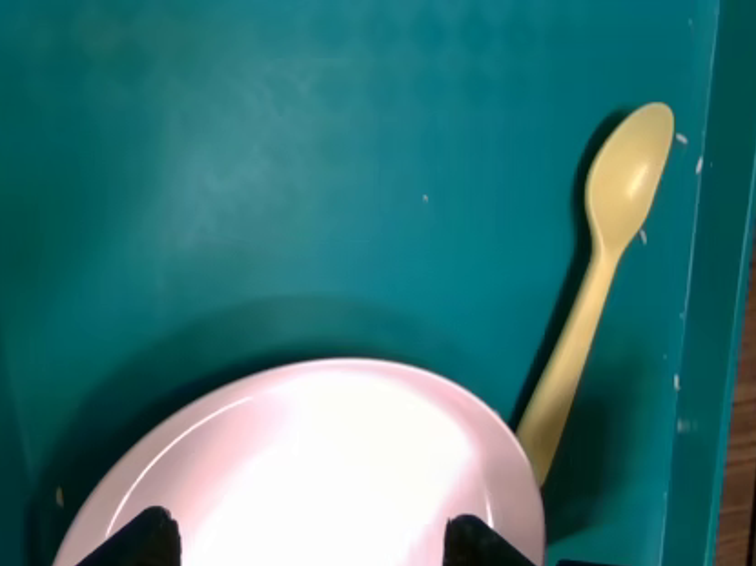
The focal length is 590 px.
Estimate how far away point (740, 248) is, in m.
0.24
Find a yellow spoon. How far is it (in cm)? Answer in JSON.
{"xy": [629, 162], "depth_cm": 21.9}
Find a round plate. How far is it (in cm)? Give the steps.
Location: (314, 470)
Opposite edges: (85, 504), (542, 508)
Span in the image = sqrt((542 - 85)^2 + (508 - 504)^2) = 457 px
Actual span ≈ 16.6 cm
Depth = focal length * actual span / span in the image = 590 * 16.6 / 457 = 21.4 cm
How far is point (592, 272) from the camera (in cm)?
22.7
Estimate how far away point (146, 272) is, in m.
0.19
